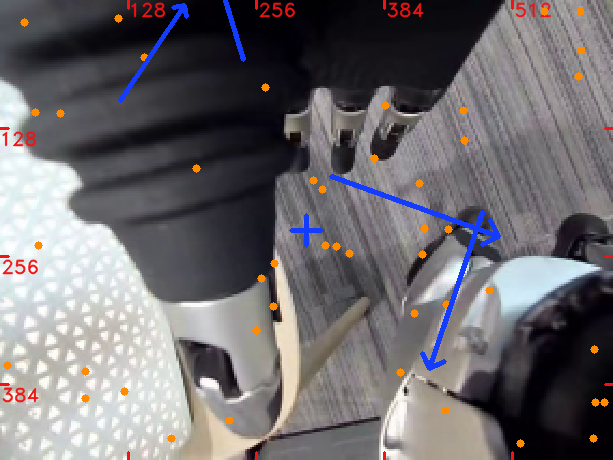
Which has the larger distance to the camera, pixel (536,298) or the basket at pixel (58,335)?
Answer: The basket at pixel (58,335)
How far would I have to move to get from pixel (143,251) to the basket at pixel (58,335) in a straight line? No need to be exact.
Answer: About 18 cm
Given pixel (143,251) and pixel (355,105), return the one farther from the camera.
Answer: Pixel (355,105)
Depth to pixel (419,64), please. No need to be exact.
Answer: About 8 cm
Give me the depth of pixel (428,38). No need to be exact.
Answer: About 6 cm
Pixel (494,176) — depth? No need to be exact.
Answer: About 51 cm
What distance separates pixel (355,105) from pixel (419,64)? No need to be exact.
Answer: About 7 cm
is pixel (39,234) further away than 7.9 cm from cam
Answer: Yes
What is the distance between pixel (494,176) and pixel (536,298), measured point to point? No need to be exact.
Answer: About 51 cm
